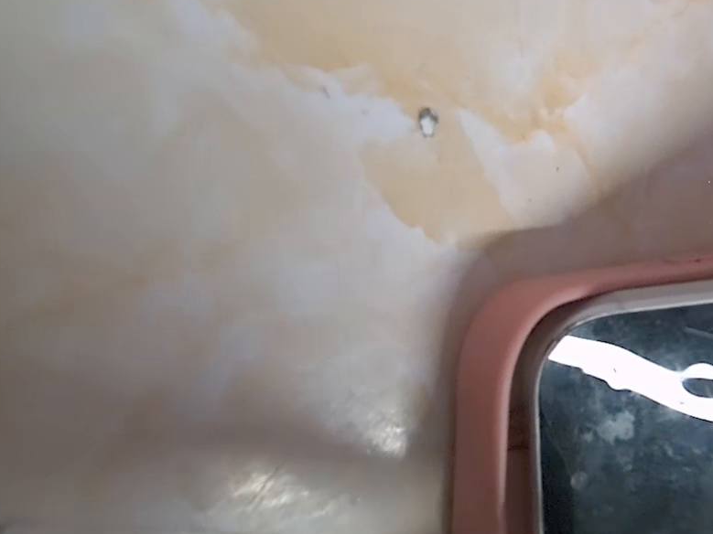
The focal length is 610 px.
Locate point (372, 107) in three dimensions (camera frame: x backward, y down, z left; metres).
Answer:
(-0.084, -0.020, -0.003)

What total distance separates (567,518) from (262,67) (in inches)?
2.98

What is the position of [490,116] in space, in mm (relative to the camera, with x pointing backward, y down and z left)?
(-93, -22, -21)

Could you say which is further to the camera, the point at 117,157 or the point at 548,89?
the point at 548,89

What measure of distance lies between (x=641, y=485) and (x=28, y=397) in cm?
8.4

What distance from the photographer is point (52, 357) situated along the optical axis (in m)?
0.071

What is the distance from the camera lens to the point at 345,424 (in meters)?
0.088

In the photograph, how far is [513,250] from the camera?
0.324ft

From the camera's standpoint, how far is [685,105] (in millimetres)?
116

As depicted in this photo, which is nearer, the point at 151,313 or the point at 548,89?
the point at 151,313

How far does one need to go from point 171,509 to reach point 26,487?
0.049 feet

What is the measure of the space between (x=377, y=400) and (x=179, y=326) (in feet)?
0.095

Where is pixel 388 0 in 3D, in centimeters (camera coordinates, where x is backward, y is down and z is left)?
(-8.3, -3.3, -0.5)

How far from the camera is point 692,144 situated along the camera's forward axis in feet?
0.390

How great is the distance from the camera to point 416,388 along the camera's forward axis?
0.093m

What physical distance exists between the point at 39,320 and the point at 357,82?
0.043 m

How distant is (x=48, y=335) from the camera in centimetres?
7.0

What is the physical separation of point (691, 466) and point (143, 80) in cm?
9.4

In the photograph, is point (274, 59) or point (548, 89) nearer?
point (274, 59)

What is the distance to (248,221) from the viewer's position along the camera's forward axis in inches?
3.08

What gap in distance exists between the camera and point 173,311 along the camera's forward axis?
0.076 meters
